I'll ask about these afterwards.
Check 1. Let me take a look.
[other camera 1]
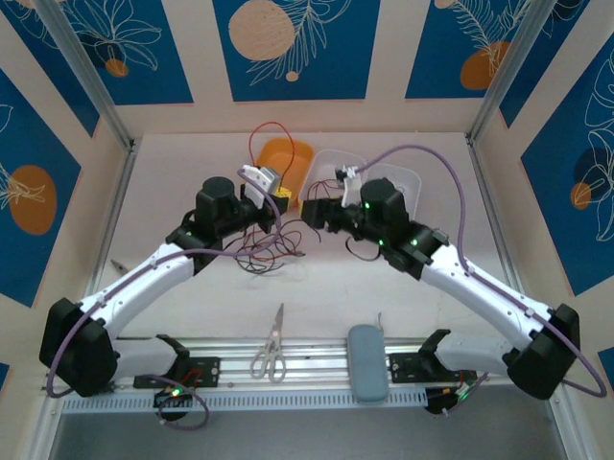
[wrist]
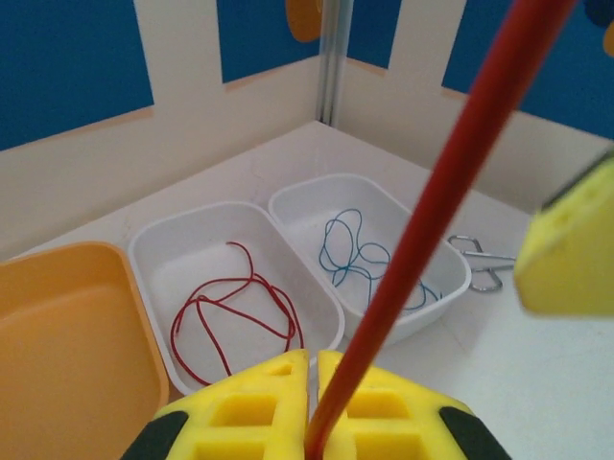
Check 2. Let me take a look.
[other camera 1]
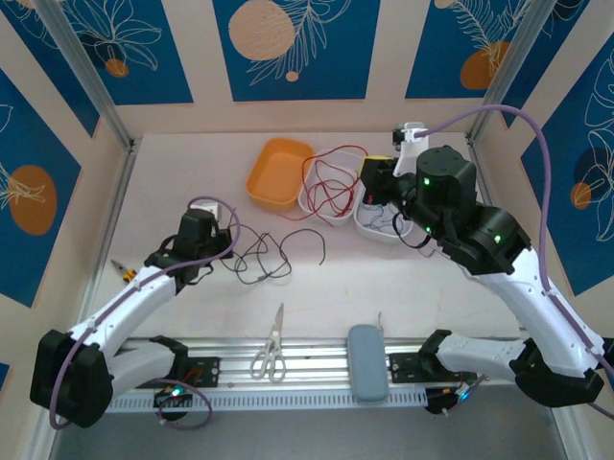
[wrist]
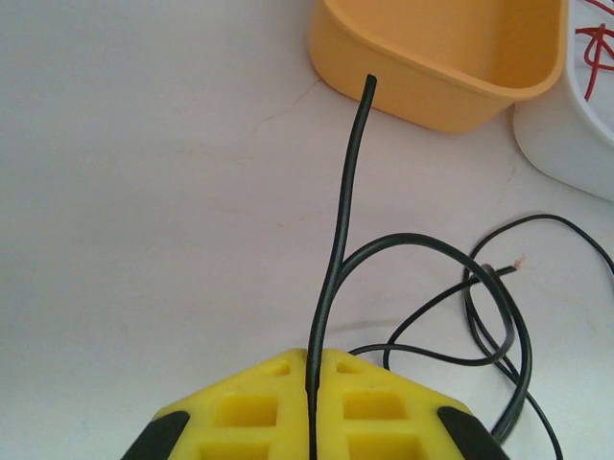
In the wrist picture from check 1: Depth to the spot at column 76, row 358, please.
The spot at column 76, row 358 appears at a camera distance of 14.5 inches.

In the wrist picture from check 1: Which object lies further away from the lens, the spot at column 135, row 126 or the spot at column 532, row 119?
Measured from the camera, the farther of the spot at column 135, row 126 and the spot at column 532, row 119 is the spot at column 532, row 119.

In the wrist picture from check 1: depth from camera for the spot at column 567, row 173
The estimated depth of the spot at column 567, row 173 from the camera is 24.0 inches.

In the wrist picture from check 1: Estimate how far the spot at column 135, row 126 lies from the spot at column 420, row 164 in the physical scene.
The estimated distance from the spot at column 135, row 126 to the spot at column 420, row 164 is 20.9 inches.

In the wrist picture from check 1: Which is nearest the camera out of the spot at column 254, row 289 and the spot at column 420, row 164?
The spot at column 254, row 289 and the spot at column 420, row 164 differ in depth, and the closer of them is the spot at column 254, row 289.

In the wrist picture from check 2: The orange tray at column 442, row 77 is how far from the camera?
The camera sees the orange tray at column 442, row 77 at a depth of 8.1 inches.

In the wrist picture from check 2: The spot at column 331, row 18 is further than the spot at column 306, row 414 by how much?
Behind the spot at column 306, row 414, at a greater camera distance, sits the spot at column 331, row 18, by 5.5 inches.

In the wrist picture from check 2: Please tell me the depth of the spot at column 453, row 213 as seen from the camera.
From where the picture was taken, the spot at column 453, row 213 is about 10.0 inches away.

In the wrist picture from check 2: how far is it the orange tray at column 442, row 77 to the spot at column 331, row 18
The spot at column 331, row 18 lies at a distance from the orange tray at column 442, row 77 of about 2.7 inches.

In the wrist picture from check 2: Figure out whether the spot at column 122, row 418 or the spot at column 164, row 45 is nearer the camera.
From the camera's viewpoint, the closer of the spot at column 164, row 45 and the spot at column 122, row 418 is the spot at column 122, row 418.

